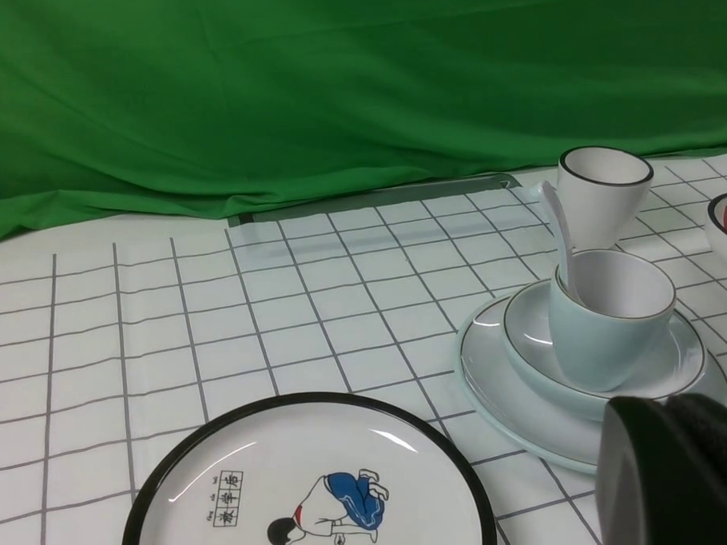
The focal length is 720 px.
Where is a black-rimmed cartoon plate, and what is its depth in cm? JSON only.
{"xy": [317, 467], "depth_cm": 42.2}
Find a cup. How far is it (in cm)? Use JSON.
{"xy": [608, 328], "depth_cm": 42.6}
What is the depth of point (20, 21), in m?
0.57
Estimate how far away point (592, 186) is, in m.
0.59
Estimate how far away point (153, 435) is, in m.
0.45
